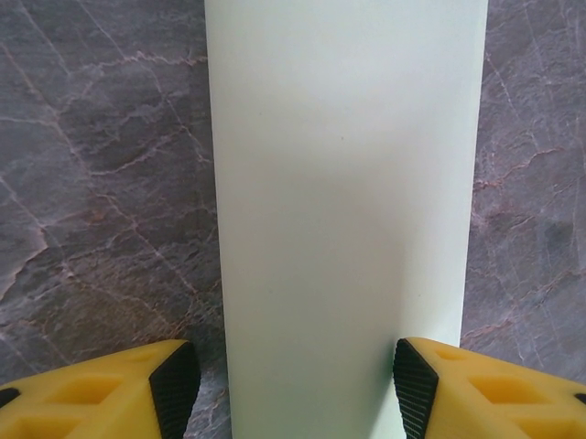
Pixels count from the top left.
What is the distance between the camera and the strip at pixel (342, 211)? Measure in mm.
93
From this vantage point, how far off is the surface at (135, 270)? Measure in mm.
84
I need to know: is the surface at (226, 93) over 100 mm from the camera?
no
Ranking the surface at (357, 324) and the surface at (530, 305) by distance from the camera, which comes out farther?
surface at (530, 305)
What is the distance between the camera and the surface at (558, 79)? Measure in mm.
118
